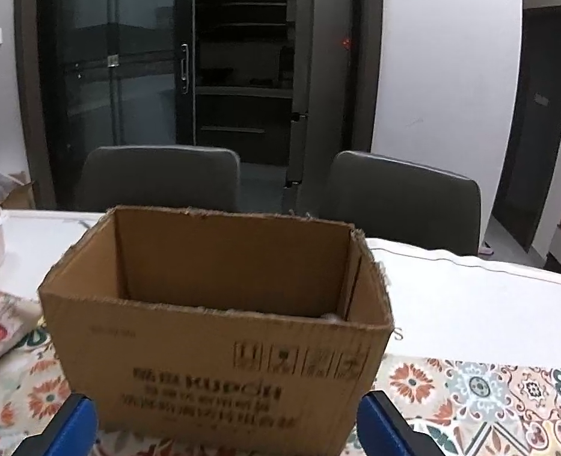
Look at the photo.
Please estimate how far the spot at (65, 332) lies from the spot at (350, 306).
A) 10.7 centimeters
B) 23.4 centimeters
Answer: B)
How far back from the lens is the spot at (76, 364)?
A) 14.7 centimeters
B) 22.5 centimeters
Answer: B)
What depth does the camera see the spot at (350, 306) at?
A) 32.0 centimeters
B) 50.5 centimeters
C) 20.3 centimeters
Answer: A)
